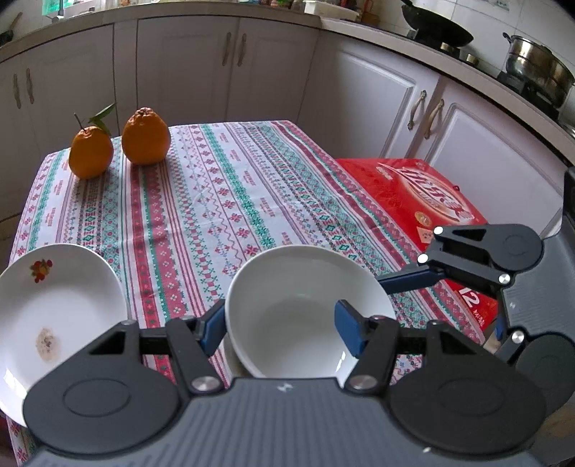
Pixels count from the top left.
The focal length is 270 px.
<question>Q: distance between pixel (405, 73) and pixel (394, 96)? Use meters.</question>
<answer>About 0.096 m apart.</answer>
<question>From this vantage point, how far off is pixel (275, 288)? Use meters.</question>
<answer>It's 0.184 m away.</answer>
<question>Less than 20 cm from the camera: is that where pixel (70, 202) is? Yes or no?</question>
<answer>no</answer>
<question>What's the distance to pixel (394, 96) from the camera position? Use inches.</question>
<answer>Around 29.1 in.</answer>
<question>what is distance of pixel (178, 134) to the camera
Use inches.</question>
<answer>Roughly 17.9 in.</answer>
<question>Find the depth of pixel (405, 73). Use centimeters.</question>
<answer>Maybe 66.5 cm.</answer>
